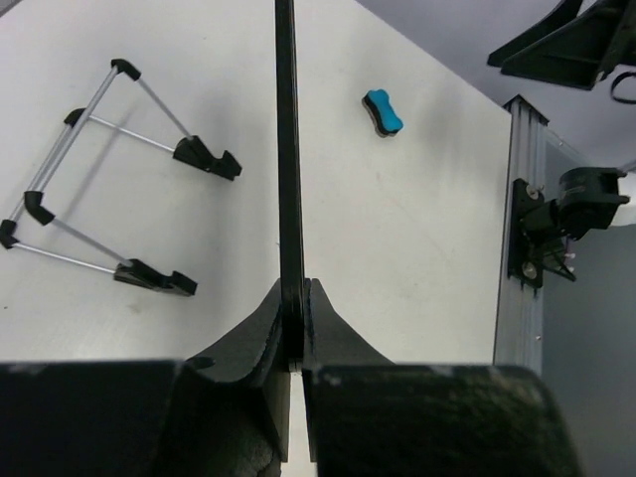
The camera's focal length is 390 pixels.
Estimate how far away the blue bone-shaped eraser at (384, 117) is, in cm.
60.5
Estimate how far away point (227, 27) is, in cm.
53.1
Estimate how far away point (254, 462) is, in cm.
6.6
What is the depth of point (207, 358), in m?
0.076
